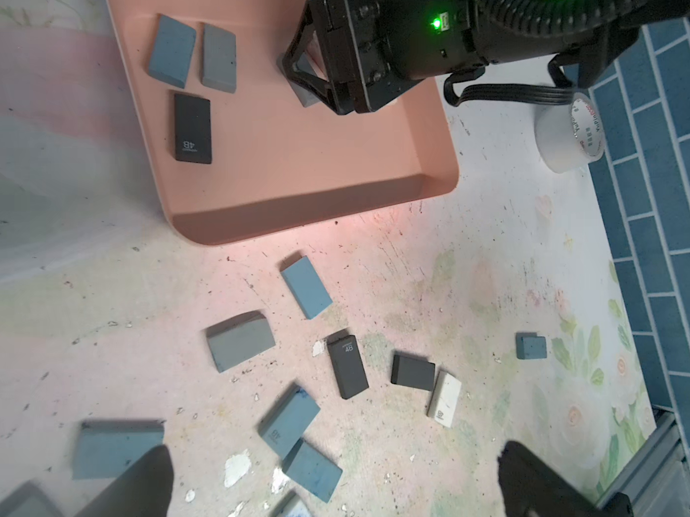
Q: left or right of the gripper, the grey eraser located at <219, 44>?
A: Left.
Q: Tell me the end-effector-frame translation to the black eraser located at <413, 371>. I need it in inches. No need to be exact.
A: Right: 3 in; down: 6 in; forward: 7 in.
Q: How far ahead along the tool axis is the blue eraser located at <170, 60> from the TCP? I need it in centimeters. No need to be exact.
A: About 22 cm.
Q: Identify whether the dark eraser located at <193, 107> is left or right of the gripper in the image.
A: Left.
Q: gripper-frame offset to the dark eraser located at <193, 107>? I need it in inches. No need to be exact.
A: Left: 4 in; up: 3 in; forward: 8 in.
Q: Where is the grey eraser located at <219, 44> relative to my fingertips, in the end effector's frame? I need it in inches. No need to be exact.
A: Left: 4 in; up: 4 in; forward: 10 in.
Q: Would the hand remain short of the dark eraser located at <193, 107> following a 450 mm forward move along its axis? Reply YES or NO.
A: NO.
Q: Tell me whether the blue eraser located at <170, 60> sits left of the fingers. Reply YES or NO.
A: YES.
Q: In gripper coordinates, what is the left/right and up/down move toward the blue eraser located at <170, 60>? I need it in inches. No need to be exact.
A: Left: 5 in; up: 4 in.
